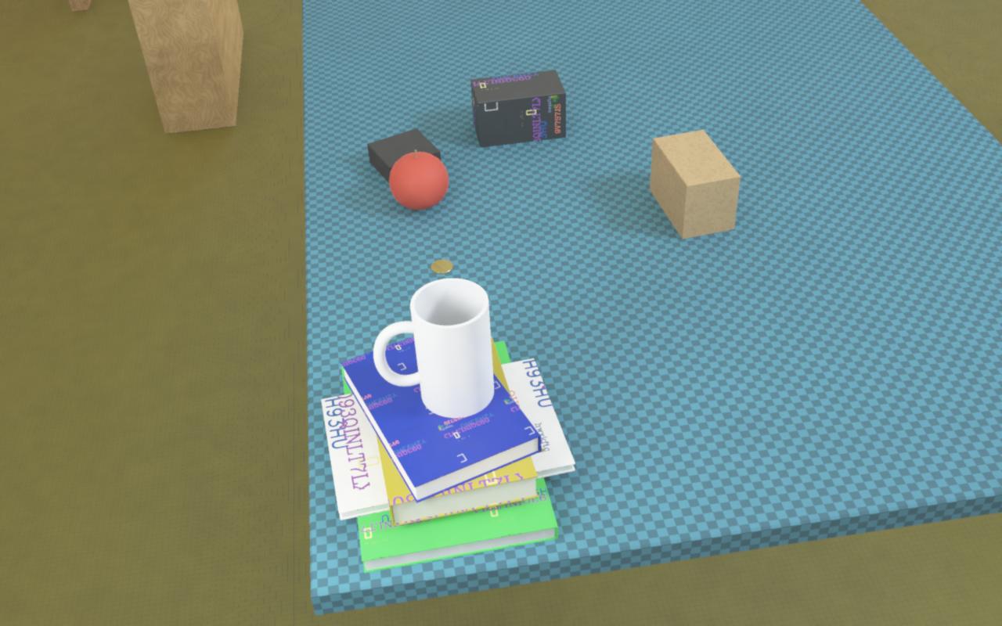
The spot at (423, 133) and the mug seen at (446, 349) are 64 centimeters apart.
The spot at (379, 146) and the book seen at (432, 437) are 57 centimeters apart.
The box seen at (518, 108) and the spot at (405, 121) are 18 centimeters apart.
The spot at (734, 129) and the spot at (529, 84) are 28 centimeters apart.
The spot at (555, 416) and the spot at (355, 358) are 20 centimeters apart.
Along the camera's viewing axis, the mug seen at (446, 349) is 89 centimeters out.
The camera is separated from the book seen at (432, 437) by 92 centimeters.
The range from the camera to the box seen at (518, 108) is 140 centimeters.
